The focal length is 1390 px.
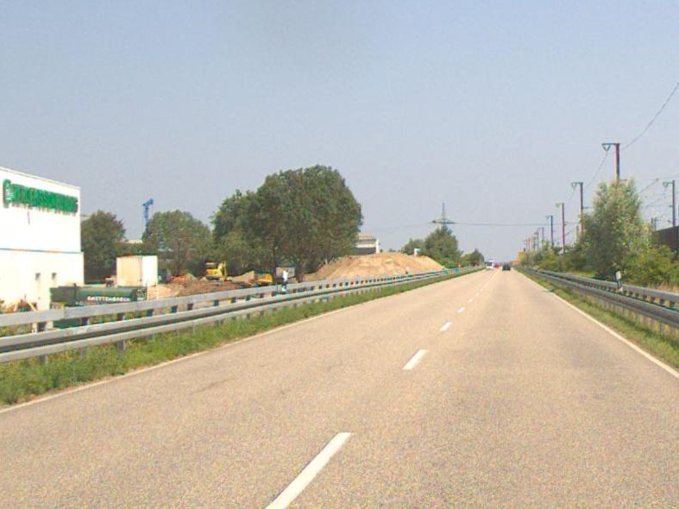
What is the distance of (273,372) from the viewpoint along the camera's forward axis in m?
20.5

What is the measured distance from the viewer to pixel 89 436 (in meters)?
13.0

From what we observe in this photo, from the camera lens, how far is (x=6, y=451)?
12.1 meters

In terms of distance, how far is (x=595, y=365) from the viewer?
21.0 metres

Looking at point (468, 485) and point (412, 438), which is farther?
point (412, 438)

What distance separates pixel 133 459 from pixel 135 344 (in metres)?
14.3

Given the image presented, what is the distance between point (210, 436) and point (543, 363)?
9807 mm

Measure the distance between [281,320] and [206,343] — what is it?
877 cm

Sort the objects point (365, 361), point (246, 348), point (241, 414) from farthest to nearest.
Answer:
point (246, 348) > point (365, 361) > point (241, 414)

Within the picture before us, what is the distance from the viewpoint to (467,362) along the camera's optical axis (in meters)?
21.7

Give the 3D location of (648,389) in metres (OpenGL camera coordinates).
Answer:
(3.83, -1.61, -17.06)

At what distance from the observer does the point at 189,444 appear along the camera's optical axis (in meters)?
12.2

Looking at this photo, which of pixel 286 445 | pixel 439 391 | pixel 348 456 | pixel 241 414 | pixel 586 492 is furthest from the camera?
pixel 439 391

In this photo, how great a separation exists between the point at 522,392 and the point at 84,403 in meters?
5.06

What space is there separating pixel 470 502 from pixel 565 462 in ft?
6.43

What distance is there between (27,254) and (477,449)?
7224 cm

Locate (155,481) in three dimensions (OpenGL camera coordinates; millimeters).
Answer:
(-1282, -1535, -10140)

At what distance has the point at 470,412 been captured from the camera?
14.4 m

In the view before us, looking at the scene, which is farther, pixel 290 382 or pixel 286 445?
pixel 290 382

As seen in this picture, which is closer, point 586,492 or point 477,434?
point 586,492

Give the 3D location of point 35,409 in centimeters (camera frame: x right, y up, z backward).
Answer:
(-324, -159, -1564)

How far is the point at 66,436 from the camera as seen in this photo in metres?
13.0

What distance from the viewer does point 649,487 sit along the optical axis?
960cm
